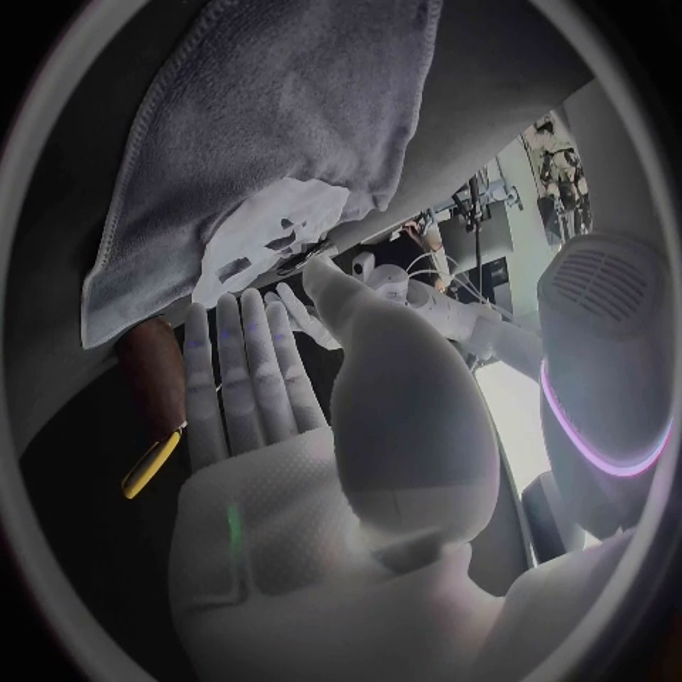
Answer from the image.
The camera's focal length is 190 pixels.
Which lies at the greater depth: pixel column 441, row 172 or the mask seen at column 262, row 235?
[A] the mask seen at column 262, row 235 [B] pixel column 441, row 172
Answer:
B
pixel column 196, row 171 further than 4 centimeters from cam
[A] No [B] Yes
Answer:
B
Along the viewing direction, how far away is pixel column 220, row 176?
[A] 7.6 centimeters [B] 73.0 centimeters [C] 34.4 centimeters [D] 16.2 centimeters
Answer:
A
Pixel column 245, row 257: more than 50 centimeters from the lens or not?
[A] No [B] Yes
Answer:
A
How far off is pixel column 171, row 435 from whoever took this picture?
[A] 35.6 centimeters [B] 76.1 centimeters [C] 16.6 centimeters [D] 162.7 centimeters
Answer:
C
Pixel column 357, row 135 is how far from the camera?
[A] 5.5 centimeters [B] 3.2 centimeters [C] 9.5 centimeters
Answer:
C
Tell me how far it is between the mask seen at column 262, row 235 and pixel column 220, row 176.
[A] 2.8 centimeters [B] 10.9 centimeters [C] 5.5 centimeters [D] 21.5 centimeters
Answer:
B
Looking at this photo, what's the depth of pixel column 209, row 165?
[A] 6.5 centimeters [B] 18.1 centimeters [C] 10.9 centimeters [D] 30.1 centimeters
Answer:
A
